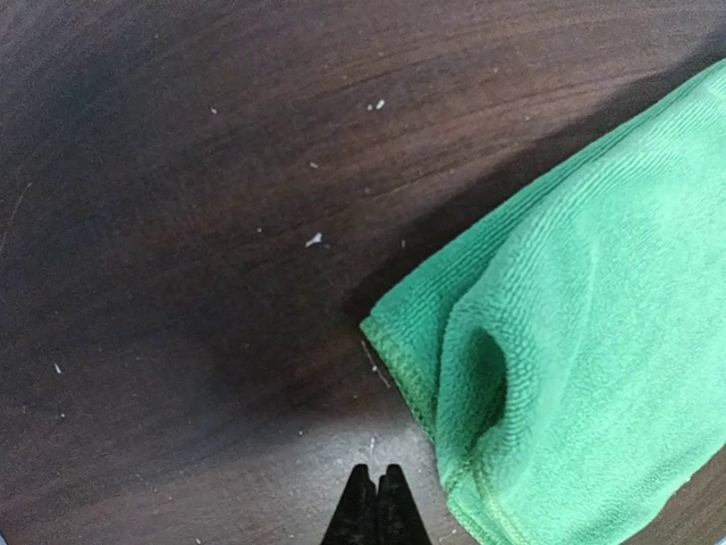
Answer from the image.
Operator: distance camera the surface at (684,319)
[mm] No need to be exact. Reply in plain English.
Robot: It's about 110mm away.
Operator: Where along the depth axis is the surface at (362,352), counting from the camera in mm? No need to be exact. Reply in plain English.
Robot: Maybe 121mm.
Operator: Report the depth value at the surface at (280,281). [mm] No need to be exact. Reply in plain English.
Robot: Depth: 117mm.
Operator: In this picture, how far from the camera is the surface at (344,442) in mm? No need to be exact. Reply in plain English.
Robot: 124mm.
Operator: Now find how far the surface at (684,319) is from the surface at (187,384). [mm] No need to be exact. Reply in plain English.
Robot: I get 184mm.
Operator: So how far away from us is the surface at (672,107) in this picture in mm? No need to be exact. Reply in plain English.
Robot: I'd say 96mm.
